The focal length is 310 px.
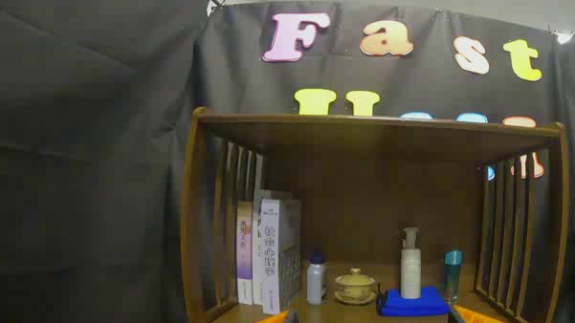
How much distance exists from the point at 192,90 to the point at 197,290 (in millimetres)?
1027

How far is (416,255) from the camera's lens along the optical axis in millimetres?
572

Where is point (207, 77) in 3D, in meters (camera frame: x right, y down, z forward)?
(-0.348, -0.393, 1.237)

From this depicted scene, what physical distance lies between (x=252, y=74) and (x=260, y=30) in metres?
0.278

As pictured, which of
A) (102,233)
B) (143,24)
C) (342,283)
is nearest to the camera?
(342,283)

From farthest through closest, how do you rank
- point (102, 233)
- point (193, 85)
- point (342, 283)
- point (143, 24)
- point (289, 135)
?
point (193, 85) → point (143, 24) → point (102, 233) → point (342, 283) → point (289, 135)

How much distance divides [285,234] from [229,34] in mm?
1168

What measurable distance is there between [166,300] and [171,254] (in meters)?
0.187

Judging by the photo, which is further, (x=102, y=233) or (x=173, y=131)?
(x=173, y=131)

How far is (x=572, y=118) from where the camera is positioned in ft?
3.039

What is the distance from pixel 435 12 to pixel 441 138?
1.257m

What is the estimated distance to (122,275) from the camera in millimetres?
820

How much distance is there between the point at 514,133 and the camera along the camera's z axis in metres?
0.343

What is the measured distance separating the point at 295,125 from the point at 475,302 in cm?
55.4

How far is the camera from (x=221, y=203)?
53.1cm

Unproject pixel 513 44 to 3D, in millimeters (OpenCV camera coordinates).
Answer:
(1053, -704, 1146)

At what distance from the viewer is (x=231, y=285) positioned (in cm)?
54.7

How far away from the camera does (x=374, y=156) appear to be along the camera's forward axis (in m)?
0.652

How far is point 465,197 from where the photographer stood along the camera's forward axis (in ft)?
2.105

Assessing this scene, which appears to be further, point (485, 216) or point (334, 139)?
point (485, 216)

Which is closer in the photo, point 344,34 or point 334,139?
point 334,139

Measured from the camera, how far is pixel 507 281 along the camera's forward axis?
43.4cm

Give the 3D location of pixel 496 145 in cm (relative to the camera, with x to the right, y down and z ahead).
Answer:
(33.4, -3.5, 42.7)
